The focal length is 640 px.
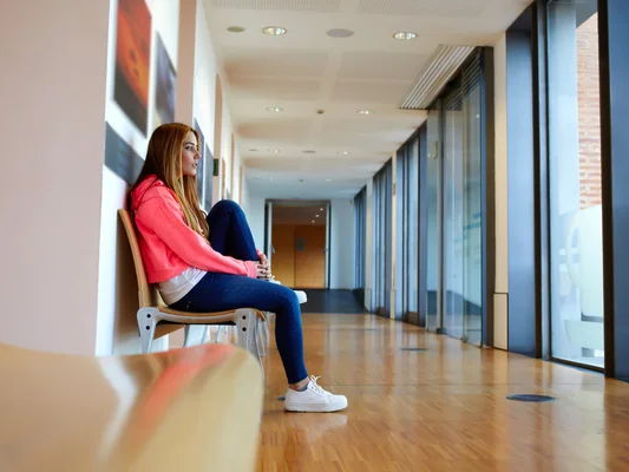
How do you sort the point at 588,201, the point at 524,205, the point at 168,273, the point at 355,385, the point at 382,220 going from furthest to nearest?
the point at 382,220, the point at 524,205, the point at 588,201, the point at 355,385, the point at 168,273

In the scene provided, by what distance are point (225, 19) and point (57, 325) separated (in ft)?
13.9

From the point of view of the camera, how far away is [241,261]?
9.25 feet

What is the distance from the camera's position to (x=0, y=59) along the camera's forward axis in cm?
215

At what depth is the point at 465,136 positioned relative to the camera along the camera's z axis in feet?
22.9

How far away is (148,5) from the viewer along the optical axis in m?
3.25

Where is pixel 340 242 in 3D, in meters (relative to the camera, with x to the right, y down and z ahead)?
(0.74, 0.19, 18.42)

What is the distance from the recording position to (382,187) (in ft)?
43.3

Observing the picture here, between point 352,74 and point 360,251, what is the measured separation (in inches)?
403

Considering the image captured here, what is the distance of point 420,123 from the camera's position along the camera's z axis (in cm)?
952

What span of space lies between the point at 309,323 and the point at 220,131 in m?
3.30

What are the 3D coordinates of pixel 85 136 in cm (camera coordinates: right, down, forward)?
(-83, -36, 230)

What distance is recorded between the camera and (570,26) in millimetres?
5004

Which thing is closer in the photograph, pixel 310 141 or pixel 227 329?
pixel 227 329

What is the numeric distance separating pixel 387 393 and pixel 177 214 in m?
1.35

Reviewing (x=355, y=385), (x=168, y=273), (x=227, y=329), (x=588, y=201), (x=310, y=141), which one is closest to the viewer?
(x=168, y=273)

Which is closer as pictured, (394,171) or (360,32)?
(360,32)

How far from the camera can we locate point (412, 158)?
1068 cm

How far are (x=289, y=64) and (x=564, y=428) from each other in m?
5.40

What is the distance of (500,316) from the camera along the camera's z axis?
5673 millimetres

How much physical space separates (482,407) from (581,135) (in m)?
2.74

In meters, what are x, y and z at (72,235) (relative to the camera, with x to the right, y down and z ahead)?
(-0.86, 0.00, 2.26)

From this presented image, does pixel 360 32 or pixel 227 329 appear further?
pixel 227 329
